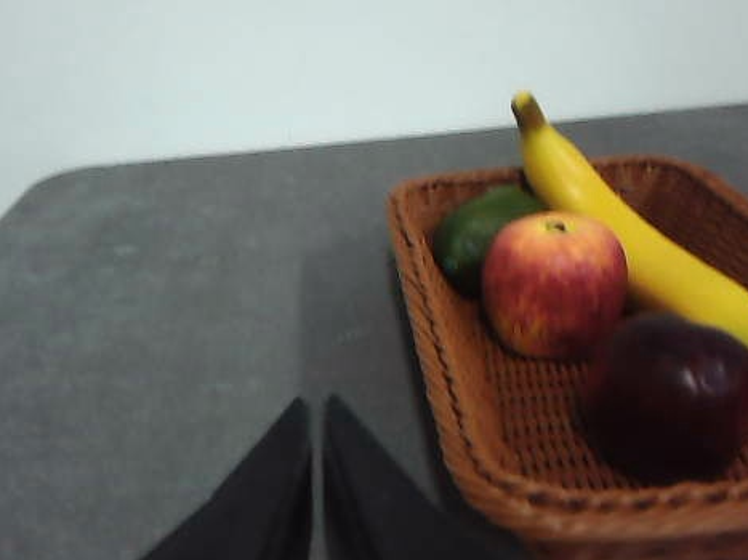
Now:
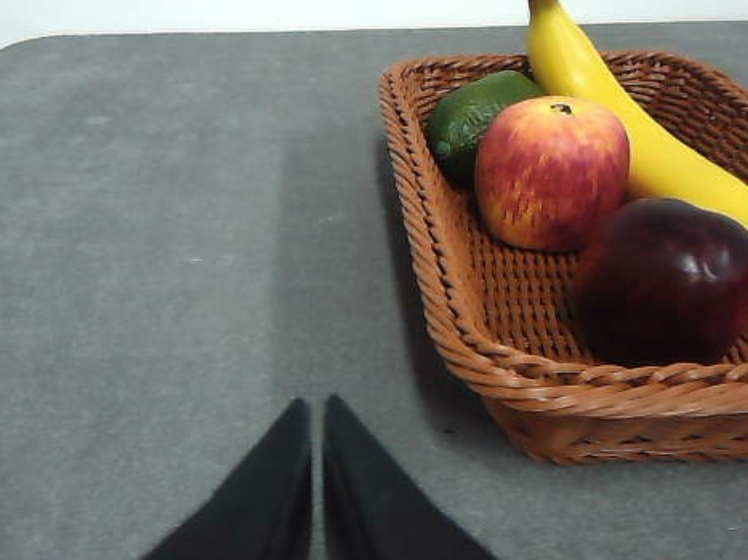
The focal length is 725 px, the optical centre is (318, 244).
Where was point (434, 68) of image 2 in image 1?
[437, 185]
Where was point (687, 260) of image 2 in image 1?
[685, 375]
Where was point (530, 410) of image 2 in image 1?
[547, 538]
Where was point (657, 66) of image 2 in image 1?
[648, 168]
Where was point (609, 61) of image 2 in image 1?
[601, 169]
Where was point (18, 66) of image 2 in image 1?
[49, 200]
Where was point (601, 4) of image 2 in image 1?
[594, 100]
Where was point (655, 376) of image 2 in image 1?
[661, 498]
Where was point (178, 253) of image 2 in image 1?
[206, 381]
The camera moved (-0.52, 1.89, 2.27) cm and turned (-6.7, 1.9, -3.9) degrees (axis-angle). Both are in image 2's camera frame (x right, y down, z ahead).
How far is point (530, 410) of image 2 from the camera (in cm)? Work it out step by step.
In image 1: (547, 538)
Lens distortion: small
With the camera's turn undone = (547, 538) rotated by (6.7, -1.9, 3.9) degrees = (496, 454)
Disparity in y = 454 − 410 = 44 px
Pixels from centre = 454 − 244 = 210 px
Depth = (focal length × move down − pixels from centre × move ahead) ÷ disparity = (725 × 1.89 − 210 × 2.27) ÷ 44 = (1370.25 − 476.7) ÷ 44 = 893.55 ÷ 44 = 20.3 cm
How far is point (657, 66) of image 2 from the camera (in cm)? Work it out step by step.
In image 1: (648, 168)
Lens distortion: small
With the camera's turn undone = (648, 168) rotated by (6.7, -1.9, 3.9) degrees = (632, 105)
Disparity in y = 105 − 66 = 39 px
Pixels from centre = 105 − 244 = -139 px
Depth = (focal length × move down − pixels from centre × move ahead) ÷ disparity = (725 × 1.89 − (-139) × 2.27) ÷ 39 = (1370.25 − (-315.53)) ÷ 39 = 1685.78 ÷ 39 = 43.2 cm
